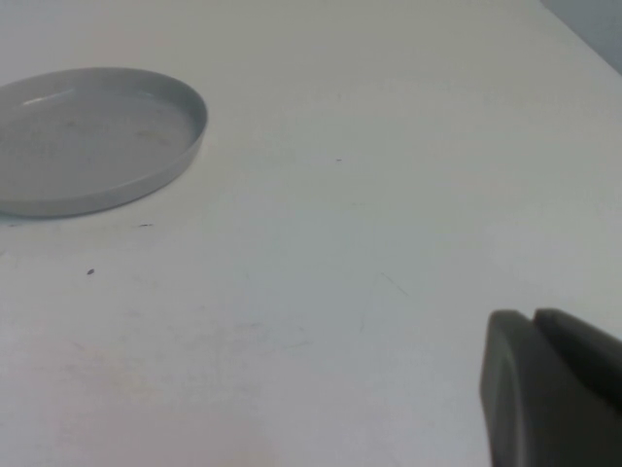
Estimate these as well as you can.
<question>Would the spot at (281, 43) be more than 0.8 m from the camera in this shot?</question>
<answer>No.</answer>
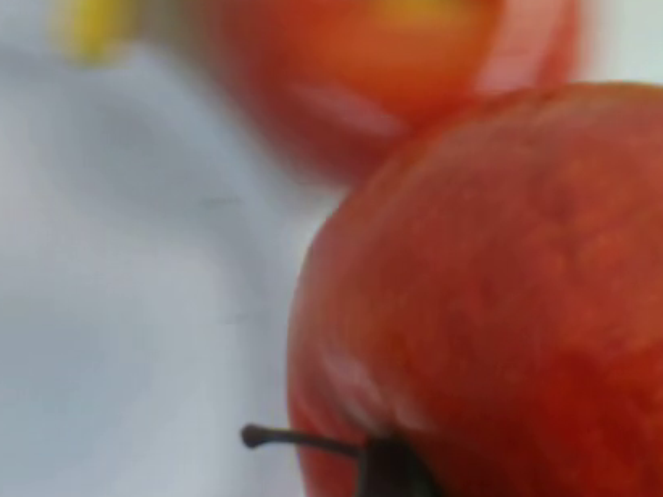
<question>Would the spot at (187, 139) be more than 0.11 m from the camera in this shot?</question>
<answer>Yes.</answer>
